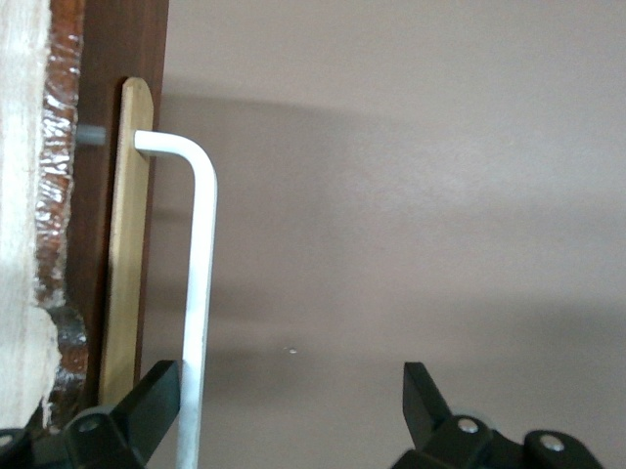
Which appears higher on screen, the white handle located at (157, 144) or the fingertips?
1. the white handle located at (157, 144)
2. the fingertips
1. the white handle located at (157, 144)
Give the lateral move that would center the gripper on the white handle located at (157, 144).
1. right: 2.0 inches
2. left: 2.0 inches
2. left: 2.0 inches
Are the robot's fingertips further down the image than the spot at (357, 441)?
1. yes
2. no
2. no
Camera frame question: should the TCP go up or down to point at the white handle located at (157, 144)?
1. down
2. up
2. up
